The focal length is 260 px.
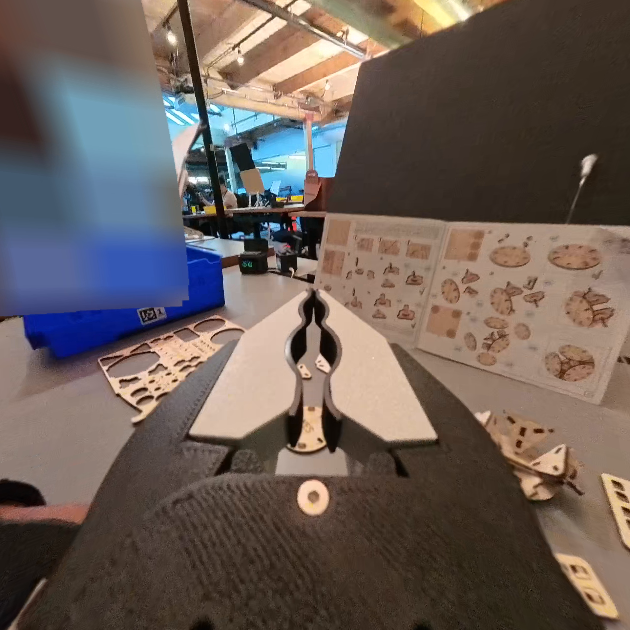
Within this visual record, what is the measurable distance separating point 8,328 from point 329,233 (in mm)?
627

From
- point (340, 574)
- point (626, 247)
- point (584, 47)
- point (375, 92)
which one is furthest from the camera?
point (375, 92)

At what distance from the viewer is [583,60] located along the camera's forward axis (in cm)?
27.8

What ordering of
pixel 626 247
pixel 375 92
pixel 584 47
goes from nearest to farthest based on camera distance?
pixel 626 247
pixel 584 47
pixel 375 92

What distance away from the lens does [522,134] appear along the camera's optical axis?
30.8cm

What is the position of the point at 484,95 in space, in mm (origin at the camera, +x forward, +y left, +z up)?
(333, -214, 277)

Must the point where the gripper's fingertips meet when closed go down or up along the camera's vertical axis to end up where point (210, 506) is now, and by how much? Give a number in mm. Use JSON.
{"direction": "down", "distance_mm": 50}

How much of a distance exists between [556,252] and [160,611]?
379 mm

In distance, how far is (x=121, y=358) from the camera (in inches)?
14.84

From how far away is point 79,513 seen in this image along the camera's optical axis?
0.135 metres

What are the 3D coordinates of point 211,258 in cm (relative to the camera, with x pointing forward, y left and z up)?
(53.9, 21.0, 11.5)

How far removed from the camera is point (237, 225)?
3.466 meters

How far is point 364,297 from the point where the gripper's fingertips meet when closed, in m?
0.257

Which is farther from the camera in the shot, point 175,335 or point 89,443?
point 175,335

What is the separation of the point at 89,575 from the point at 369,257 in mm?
386

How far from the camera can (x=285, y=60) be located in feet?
16.246

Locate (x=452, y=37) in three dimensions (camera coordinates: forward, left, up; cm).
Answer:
(35.8, -18.7, 37.6)

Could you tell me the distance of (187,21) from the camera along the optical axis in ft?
4.229

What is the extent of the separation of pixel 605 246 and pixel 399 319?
212mm

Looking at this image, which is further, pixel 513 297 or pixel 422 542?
pixel 513 297

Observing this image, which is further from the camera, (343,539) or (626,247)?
(626,247)

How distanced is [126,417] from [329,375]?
29.3 centimetres

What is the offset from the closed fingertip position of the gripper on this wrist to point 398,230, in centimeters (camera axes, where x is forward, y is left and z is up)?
(21.0, -11.5, 10.2)

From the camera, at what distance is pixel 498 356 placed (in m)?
0.307

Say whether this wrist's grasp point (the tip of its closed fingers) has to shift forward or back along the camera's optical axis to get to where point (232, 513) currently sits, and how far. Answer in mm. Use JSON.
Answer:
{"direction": "back", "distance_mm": 105}

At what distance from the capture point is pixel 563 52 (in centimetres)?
28.8

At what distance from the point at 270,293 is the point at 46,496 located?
45.6 cm
